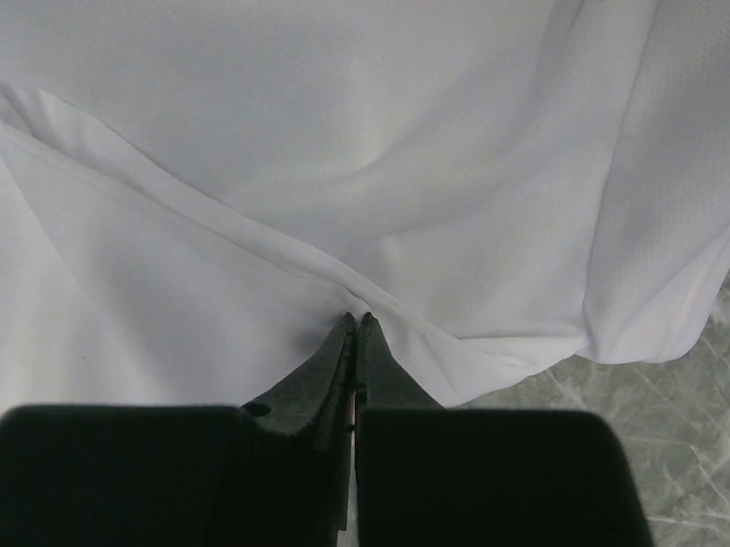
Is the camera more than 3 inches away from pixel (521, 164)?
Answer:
yes
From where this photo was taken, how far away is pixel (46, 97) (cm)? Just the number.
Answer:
12.3
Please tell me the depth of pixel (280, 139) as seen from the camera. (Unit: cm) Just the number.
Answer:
13.3
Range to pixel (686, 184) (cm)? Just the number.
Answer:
13.1
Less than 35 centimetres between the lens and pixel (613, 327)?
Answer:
yes
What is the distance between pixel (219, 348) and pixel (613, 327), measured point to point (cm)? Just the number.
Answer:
13.5
